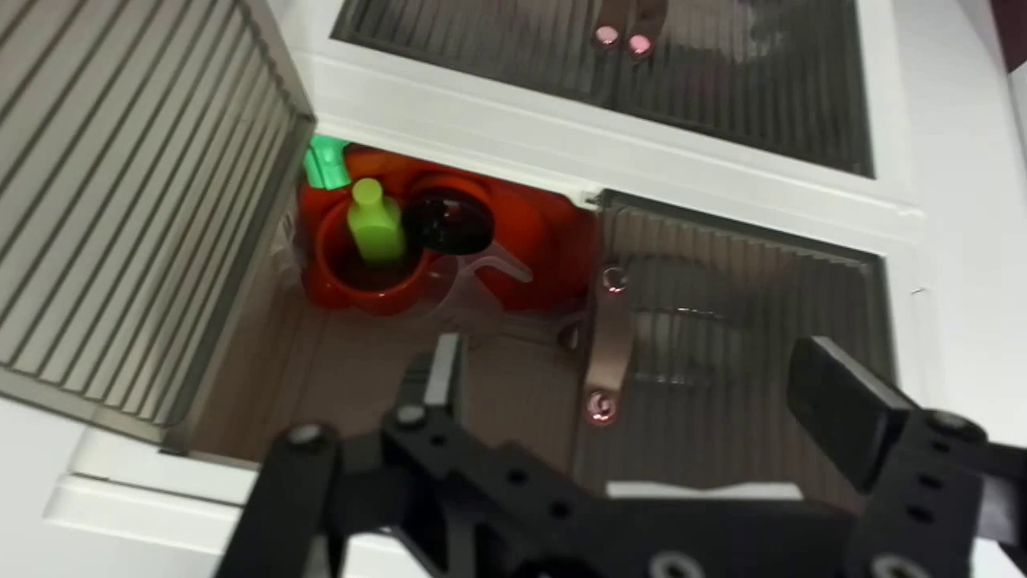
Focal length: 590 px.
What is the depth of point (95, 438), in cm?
27.3
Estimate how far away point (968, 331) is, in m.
0.389
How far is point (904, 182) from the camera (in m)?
0.425
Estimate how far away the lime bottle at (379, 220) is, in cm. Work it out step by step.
Real size ≈ 4.2 cm
Edges: (347, 226), (400, 217)
Size in pixels = √((400 - 347)² + (226 - 217)²) = 54 px
Distance from the camera = focal length × real size / size in pixels = 590 × 4.2 / 54 = 45.9 cm
